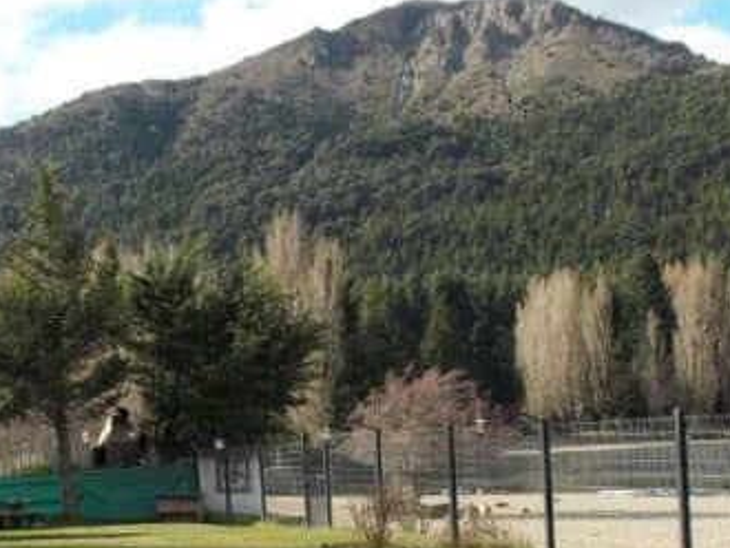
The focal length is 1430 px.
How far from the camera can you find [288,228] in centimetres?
7258

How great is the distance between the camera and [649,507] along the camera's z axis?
60.2 feet

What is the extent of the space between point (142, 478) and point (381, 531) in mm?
22759

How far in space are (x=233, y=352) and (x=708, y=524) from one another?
27374 millimetres

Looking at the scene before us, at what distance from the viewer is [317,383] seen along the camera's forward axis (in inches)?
2301

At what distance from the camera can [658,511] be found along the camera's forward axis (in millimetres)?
18322

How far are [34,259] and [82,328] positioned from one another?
2682mm

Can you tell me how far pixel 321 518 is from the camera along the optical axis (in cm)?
2951

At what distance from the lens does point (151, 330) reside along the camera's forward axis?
151 ft

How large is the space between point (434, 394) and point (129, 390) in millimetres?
19467

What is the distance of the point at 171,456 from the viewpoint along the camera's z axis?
46.7 meters

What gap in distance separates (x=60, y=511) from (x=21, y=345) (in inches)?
216

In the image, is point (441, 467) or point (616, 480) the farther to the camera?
point (441, 467)

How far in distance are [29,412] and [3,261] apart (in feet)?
16.9

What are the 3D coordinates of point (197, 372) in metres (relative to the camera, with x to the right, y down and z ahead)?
(-5.28, 3.13, 45.22)

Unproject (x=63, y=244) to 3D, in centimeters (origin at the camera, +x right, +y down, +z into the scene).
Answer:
(-945, -90, 4516)

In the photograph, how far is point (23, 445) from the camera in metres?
69.2

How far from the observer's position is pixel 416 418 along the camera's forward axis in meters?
60.2

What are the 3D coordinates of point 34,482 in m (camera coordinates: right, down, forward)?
(-10.03, 6.34, 43.03)
